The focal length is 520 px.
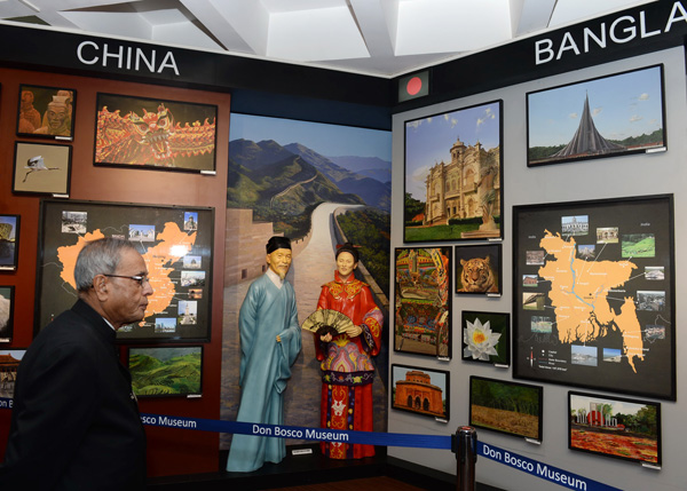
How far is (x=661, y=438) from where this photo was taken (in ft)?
12.2

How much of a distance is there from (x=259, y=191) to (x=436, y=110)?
83.0 inches

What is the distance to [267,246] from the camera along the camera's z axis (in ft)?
17.0

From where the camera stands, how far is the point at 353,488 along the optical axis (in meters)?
4.82

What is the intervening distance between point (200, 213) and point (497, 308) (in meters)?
2.90

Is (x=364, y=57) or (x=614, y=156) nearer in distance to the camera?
(x=614, y=156)

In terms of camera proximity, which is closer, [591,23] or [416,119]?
[591,23]

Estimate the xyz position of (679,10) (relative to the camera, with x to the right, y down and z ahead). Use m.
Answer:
(2.38, -1.66, 3.69)

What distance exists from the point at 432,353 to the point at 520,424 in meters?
1.01

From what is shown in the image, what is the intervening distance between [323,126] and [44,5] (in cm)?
296

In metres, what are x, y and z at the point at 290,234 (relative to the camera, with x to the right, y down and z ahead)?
(-0.60, -0.13, 5.89)

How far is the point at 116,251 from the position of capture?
2100 millimetres

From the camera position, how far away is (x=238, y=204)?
18.7 ft

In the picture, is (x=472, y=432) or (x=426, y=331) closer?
(x=472, y=432)

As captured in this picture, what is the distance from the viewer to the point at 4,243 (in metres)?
4.49

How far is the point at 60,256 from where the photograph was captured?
15.0ft

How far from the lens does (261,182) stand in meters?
5.85

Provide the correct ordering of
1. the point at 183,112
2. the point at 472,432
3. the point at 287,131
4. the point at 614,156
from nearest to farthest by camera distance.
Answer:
the point at 472,432, the point at 614,156, the point at 183,112, the point at 287,131

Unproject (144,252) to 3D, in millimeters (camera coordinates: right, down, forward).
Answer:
(-1819, 63, 4766)

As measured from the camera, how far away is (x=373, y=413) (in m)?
5.98

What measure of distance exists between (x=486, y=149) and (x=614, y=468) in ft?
9.28

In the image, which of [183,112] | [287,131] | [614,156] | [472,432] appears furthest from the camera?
[287,131]

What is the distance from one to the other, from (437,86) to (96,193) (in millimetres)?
3358
